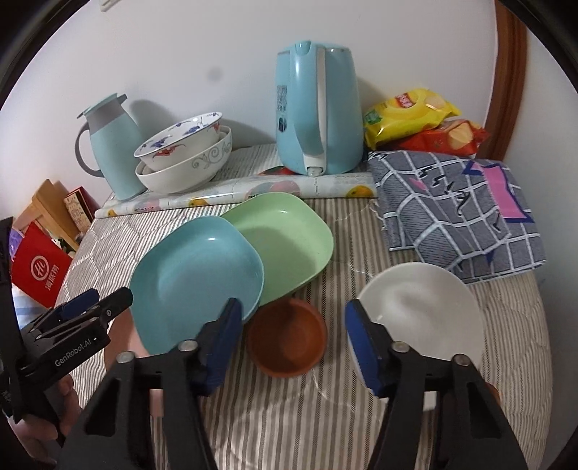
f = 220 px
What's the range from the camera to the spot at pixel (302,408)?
I'd say 16.1 cm.
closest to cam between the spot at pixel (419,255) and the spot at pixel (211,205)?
Looks like the spot at pixel (419,255).
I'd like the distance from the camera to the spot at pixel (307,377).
It's roughly 17.9 cm from the lens.
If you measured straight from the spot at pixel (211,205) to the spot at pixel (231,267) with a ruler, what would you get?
Best guess: 15.8 cm.
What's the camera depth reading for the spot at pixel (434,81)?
The camera is 28.4 cm from the spot at pixel (434,81).
